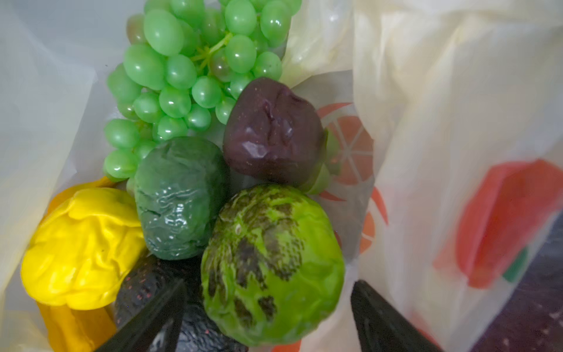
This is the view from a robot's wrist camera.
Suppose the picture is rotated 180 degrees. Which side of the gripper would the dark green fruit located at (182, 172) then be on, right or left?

right

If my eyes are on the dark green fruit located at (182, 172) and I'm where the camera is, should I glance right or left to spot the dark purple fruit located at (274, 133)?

right

